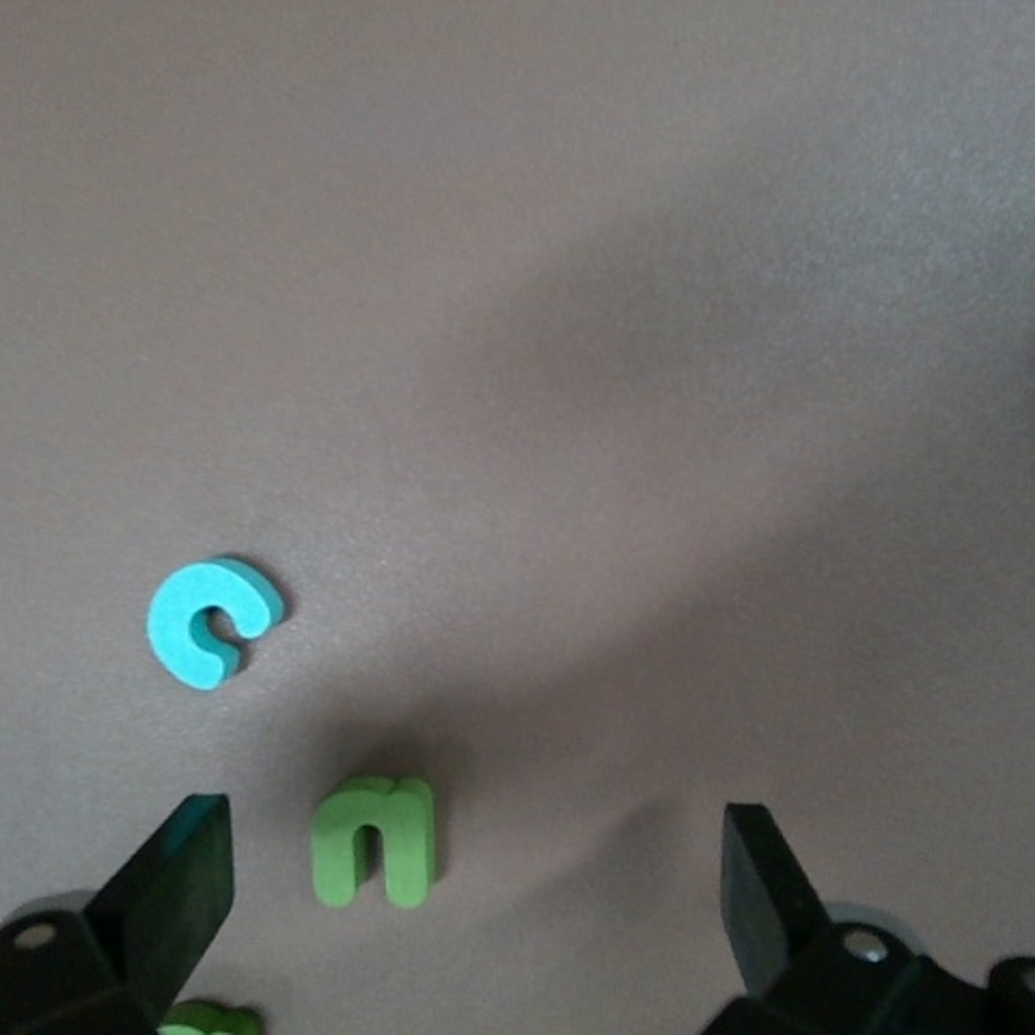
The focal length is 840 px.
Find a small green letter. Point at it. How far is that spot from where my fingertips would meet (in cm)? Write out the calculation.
Where the fingertips would meet: pixel (478, 842), depth ~ 16.4 cm
Small green letter: pixel (367, 803), depth ~ 16.4 cm
Ahead = object depth - fingertip depth = 16.4 - 16.4 = 0.0 cm
Right of the fingertips ~ -2.2 cm
Down from the fingertips ~ -0.8 cm
Straight-line distance = sqrt(ahead**2 + right**2 + down**2) = sqrt(0.0**2 + (-2.2)**2 + (-0.8)**2) = 2.3 cm
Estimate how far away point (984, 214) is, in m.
0.161
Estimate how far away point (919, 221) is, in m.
0.162
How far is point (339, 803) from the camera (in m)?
0.165
